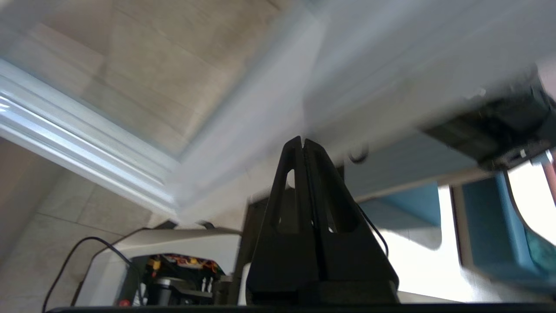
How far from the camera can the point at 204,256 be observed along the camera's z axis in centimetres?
102.4

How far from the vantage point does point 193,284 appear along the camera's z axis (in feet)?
3.558

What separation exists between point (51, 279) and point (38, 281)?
0.033 m

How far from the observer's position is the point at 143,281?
0.967 metres

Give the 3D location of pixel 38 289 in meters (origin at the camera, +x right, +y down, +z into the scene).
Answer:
(-0.776, 0.416, 0.916)

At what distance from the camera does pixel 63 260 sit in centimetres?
97.6

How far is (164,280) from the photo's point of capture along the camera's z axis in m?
1.018

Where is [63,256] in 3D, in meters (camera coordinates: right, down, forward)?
(-0.745, 0.330, 0.979)

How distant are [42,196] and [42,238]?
0.511ft

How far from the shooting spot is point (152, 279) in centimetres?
100.5

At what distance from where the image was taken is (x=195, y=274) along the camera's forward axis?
1.092 metres

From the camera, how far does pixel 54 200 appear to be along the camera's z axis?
1011mm

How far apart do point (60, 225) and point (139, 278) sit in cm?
35.3

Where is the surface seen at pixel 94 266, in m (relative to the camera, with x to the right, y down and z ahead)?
(-0.577, 0.331, 0.887)

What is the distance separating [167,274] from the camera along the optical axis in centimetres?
104.3
